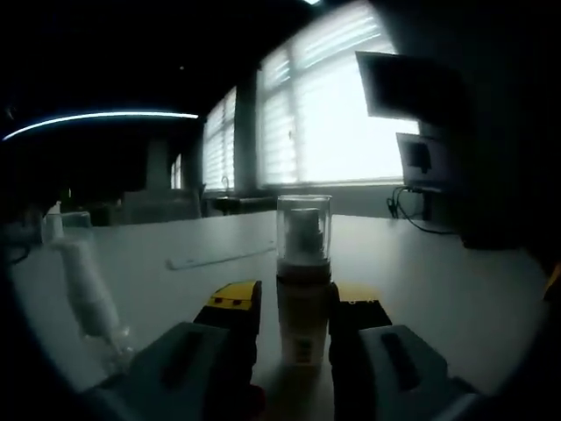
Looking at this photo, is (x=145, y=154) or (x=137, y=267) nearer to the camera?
(x=137, y=267)

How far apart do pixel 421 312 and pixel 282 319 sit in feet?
0.490

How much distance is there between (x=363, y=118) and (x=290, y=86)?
3.082ft

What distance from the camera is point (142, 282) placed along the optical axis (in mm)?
198

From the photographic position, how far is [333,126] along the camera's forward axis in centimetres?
134.2

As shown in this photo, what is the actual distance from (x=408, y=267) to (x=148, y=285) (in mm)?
391

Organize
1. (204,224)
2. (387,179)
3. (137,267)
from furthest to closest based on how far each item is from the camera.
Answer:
(387,179)
(204,224)
(137,267)

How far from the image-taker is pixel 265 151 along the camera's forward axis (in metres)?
1.995

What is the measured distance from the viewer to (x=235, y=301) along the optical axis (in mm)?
80

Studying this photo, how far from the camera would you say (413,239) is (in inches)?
14.98

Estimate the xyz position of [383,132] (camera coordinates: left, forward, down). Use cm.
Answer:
(-64.3, 103.9, -47.0)

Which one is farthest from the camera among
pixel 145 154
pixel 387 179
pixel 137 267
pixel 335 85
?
pixel 145 154

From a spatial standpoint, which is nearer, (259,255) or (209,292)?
(209,292)

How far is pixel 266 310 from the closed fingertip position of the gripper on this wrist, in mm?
80

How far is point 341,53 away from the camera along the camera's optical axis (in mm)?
1168

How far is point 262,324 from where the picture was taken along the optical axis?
14.9 cm

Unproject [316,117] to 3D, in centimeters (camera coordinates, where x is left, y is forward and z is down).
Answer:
(-26.1, 145.7, -72.9)

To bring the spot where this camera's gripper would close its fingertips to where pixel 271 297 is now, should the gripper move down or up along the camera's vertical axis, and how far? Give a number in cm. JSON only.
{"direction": "down", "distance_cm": 6.0}

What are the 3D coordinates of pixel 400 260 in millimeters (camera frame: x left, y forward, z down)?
(-198, 269, 98)

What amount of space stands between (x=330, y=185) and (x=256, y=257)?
3.698ft

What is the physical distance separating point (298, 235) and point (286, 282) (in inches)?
1.00

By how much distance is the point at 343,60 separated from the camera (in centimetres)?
117.3

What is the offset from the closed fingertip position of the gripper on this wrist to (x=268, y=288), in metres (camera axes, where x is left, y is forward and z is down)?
(0.019, 0.098, 0.059)

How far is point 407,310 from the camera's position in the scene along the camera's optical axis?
0.140 m

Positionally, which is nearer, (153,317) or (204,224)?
(153,317)

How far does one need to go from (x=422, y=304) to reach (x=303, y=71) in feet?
6.447

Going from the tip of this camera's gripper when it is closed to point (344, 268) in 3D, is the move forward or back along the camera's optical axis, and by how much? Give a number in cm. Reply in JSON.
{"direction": "forward", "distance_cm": 14.7}
